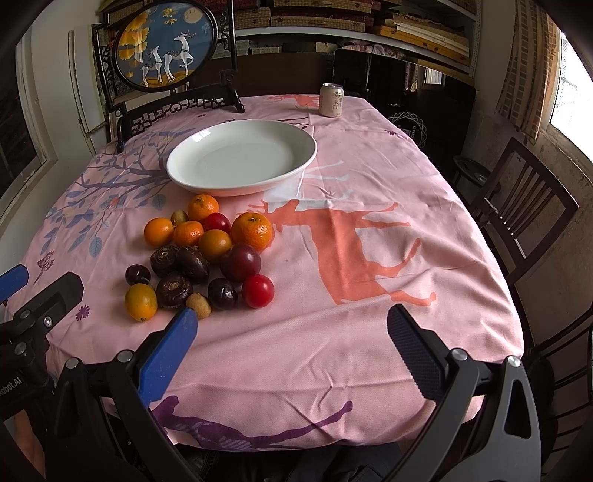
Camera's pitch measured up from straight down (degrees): 41°
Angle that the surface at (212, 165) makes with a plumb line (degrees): 88°
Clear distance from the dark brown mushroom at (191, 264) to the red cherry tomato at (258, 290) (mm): 40 mm
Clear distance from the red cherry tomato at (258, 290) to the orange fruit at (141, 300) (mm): 88 mm
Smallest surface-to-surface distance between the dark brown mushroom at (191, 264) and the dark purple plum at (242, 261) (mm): 14 mm
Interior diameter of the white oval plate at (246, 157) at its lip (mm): 246 mm
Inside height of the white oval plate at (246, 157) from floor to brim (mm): 29 mm
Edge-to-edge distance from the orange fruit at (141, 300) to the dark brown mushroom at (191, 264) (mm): 35 mm
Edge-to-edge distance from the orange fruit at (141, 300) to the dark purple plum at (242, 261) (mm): 73 mm
